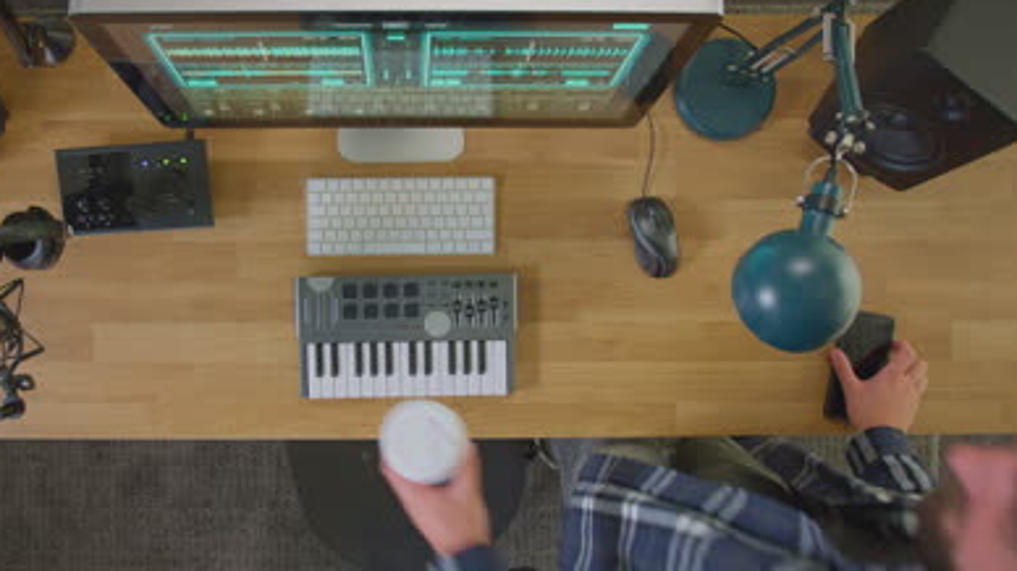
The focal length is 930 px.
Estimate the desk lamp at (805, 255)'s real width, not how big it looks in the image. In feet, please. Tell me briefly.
Approximately 0.6 feet.
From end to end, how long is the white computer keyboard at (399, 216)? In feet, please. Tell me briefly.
It's about 0.9 feet long.
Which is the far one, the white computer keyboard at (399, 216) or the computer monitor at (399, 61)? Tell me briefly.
The white computer keyboard, by depth.
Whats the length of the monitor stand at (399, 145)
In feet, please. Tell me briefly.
0.6 feet or so.
